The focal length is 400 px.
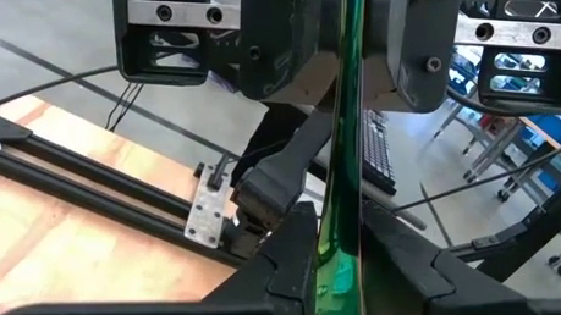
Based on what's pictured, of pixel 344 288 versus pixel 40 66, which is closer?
pixel 344 288

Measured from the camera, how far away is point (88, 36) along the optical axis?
8.655ft

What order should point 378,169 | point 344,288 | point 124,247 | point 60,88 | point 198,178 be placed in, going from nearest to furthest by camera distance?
point 344,288, point 124,247, point 198,178, point 378,169, point 60,88

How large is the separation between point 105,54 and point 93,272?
8.038 ft

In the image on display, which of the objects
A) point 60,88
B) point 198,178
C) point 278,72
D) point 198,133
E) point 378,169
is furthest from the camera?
point 198,133

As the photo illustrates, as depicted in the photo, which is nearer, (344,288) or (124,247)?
(344,288)

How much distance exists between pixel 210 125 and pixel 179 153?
0.466 metres

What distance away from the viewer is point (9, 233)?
442mm

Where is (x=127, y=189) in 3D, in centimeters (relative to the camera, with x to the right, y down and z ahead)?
(-21.4, 4.5, 56.6)

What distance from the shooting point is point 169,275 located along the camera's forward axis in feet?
1.667

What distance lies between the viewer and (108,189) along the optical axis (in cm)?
55.8

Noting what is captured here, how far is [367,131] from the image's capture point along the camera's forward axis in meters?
1.050

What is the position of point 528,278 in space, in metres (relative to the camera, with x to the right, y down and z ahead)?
(2.127, 1.042, 3.319)

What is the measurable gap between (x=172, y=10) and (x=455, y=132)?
574.0 centimetres

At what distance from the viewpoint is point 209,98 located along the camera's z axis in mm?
2938

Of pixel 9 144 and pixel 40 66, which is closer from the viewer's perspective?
pixel 9 144

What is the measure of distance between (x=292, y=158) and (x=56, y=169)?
318mm

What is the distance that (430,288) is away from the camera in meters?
0.061

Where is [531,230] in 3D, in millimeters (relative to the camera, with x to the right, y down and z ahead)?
(354, 103, 546)

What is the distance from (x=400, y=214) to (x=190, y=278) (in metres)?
0.497

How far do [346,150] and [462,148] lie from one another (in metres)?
5.595

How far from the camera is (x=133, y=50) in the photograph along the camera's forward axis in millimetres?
161

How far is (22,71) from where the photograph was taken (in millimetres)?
2005
